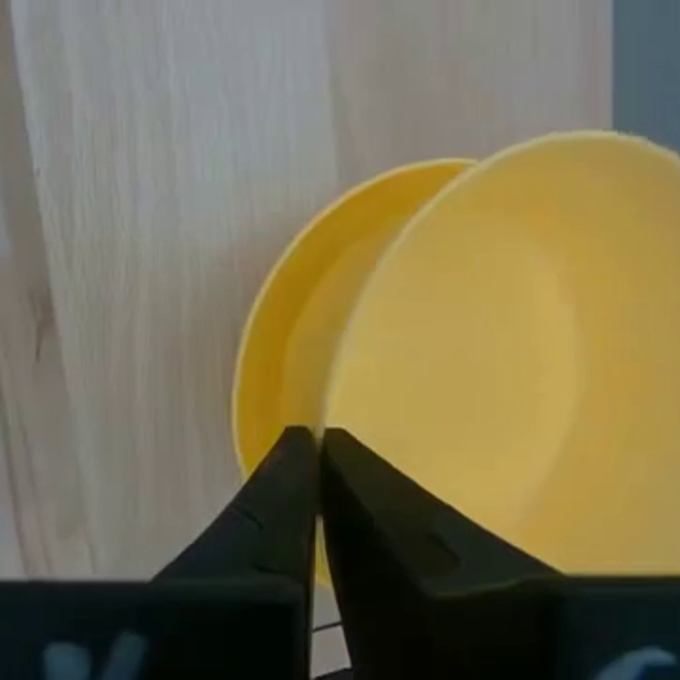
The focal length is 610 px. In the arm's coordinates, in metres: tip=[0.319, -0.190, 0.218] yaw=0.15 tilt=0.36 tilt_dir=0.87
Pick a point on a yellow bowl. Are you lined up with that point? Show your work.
Yellow bowl: at (550, 371)
Where the gripper would land: (219, 370)
Offset right in the image ≈ 0.068 m
Offset up in the image ≈ 0.008 m
Image right, in the arm's axes = (cos(yaw), sin(yaw)) = (cos(0.15), sin(0.15)) = (0.989, 0.149)
Image up, in the arm's axes = (-sin(yaw), cos(yaw)) = (-0.149, 0.989)
Move = offset right · image right + offset up · image up = 0.068 · (0.989, 0.149) + 0.008 · (-0.149, 0.989) = (0.066, 0.018) m
Target = tip + move = (0.319, -0.190) + (0.066, 0.018) = (0.385, -0.172) m
Distance to move = √(0.066² + 0.018²) = 0.068 m
Lined up (within 0.02 m)? 0.068 ≥ 0.02, so no
